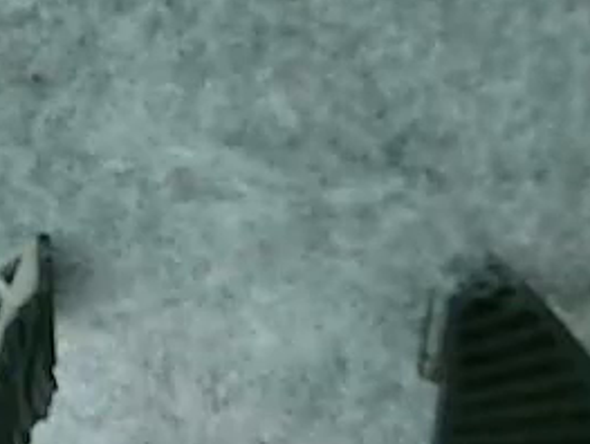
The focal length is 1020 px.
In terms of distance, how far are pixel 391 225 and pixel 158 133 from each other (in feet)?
0.094

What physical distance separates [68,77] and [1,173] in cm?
1.3

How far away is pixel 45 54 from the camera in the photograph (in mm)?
104

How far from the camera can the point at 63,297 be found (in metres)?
0.116

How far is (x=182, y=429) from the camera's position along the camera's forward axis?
12.6 centimetres

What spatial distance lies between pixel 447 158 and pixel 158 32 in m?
0.035

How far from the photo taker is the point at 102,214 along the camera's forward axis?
4.42 inches

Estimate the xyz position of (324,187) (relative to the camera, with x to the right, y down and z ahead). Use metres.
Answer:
(0.003, -0.004, 0.116)

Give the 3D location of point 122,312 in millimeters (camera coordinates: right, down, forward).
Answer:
(-20, 11, 118)

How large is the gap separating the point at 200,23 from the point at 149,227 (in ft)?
0.078

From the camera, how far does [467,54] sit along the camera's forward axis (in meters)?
0.113

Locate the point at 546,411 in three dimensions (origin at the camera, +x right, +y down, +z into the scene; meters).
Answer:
(0.023, 0.017, 0.100)

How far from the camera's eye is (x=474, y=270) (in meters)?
0.123

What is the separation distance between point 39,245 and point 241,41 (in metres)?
0.031

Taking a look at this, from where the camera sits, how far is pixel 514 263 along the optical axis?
12.3 centimetres

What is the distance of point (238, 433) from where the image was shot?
12.7 cm

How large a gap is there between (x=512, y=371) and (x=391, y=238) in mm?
21

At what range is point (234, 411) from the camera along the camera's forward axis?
12.6 cm
